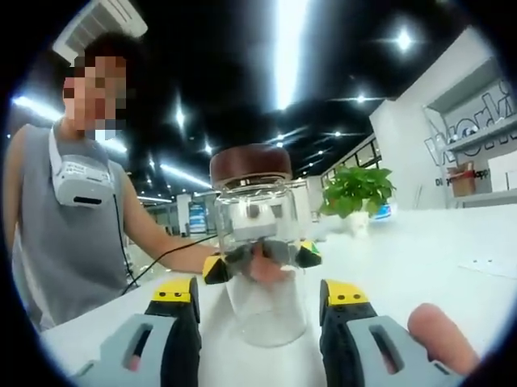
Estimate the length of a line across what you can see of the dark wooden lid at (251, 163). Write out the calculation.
Actual span ~ 6.8 cm
Edges: (210, 169), (289, 159)
Span in the image = sqrt((289 - 210)**2 + (169 - 159)**2) = 80 px
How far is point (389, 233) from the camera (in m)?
0.45
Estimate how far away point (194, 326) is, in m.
0.07
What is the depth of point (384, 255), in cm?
29.2
